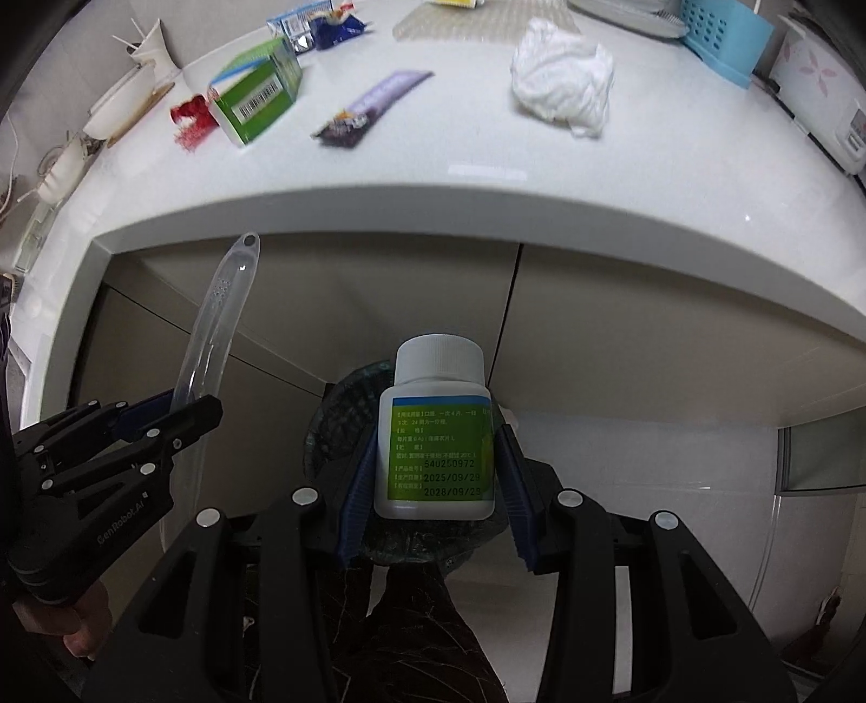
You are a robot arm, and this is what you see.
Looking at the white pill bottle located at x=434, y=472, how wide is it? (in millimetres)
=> Roughly 38 millimetres.
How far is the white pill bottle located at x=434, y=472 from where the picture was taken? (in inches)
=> Roughly 3.9 inches.
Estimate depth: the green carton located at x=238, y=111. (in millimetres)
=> Roughly 140 millimetres.
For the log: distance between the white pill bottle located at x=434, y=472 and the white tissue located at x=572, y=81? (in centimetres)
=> Roughly 18.1 centimetres.
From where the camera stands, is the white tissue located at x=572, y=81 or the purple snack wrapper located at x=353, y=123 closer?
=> The white tissue.
